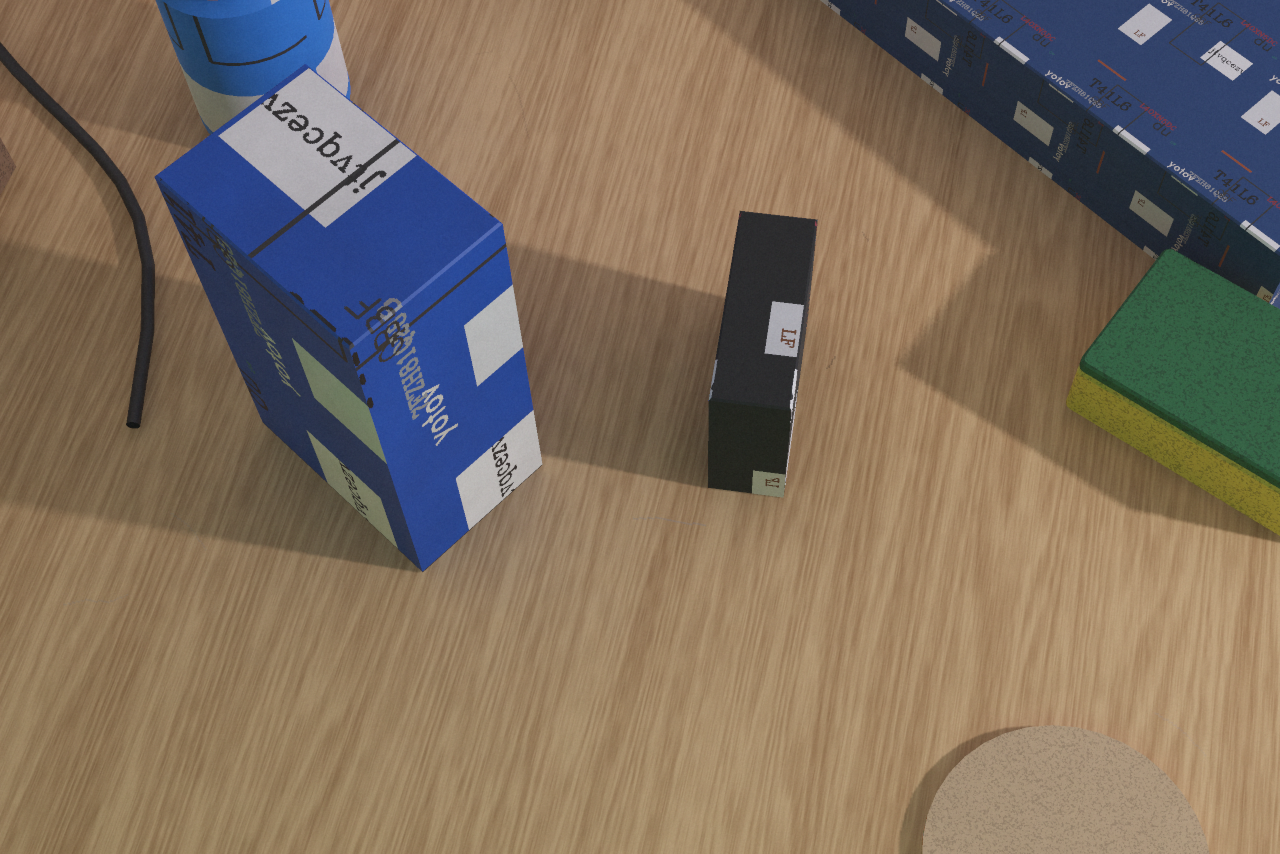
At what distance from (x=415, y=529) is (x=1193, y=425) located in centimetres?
28.2

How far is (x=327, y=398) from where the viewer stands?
0.579m

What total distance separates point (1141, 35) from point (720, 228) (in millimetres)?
184

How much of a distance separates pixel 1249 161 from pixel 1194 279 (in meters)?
0.051

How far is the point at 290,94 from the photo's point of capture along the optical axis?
0.564 m

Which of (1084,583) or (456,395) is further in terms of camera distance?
(1084,583)

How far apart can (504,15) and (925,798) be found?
392 mm

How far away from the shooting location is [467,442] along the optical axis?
61.4 centimetres

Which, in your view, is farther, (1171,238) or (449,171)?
(449,171)

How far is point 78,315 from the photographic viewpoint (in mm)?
716

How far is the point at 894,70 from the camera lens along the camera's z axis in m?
0.765

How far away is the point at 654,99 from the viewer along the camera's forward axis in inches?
29.97

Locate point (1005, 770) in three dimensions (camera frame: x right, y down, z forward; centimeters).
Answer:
(12.6, 11.8, 60.8)

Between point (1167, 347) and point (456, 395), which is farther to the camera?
point (1167, 347)

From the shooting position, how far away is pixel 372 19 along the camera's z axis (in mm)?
788

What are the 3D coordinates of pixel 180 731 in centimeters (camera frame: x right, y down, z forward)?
(-16.3, 10.8, 62.8)

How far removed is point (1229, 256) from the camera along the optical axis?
67.5 cm
